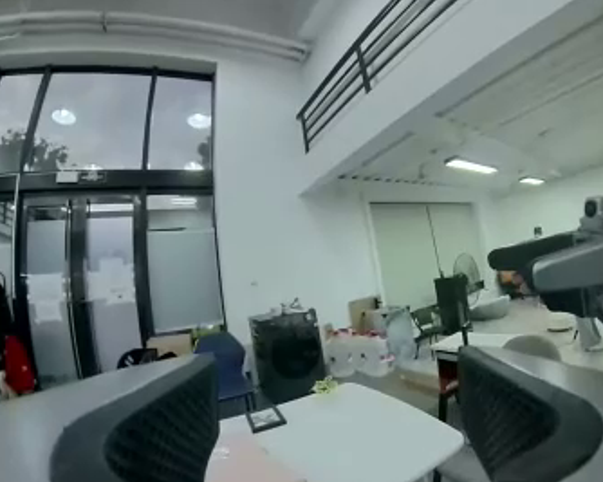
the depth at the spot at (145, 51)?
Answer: ~3.23 metres.
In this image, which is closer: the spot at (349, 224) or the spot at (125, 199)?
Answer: The spot at (125, 199).
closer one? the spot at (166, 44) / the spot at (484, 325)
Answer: The spot at (166, 44).
